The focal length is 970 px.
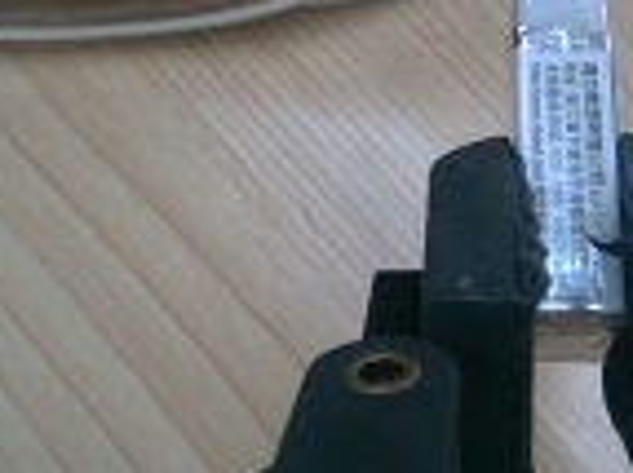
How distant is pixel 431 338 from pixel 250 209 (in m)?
0.114

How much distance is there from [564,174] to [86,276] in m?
0.118

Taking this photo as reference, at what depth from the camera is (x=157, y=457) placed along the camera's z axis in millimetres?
168

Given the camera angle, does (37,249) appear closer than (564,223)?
No

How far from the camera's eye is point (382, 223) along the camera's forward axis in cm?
17.7

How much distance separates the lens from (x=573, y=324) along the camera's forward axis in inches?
3.41

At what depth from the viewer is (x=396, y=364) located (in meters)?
0.069

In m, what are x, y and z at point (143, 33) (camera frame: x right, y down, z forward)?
(-0.033, -0.041, 0.196)

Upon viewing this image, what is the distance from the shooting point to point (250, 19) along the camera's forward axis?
203 mm

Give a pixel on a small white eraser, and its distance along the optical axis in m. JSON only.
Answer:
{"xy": [564, 77], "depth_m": 0.089}

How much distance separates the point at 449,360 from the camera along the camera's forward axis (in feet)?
0.223

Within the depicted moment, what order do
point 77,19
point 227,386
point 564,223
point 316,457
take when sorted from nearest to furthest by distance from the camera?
point 316,457 → point 564,223 → point 227,386 → point 77,19

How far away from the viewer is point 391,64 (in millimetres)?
192

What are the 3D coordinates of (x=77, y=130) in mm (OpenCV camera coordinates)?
(-46, -21, 199)

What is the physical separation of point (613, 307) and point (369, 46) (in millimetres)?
120

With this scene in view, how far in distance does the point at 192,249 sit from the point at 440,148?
49mm

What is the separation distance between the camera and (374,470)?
59mm

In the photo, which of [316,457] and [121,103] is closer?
[316,457]
